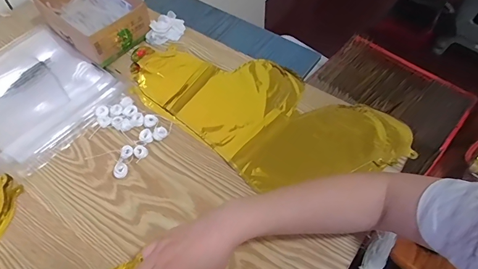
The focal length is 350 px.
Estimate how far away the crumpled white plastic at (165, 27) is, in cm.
65.5
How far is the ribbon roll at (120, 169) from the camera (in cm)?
50.5
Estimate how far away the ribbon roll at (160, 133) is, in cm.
53.9
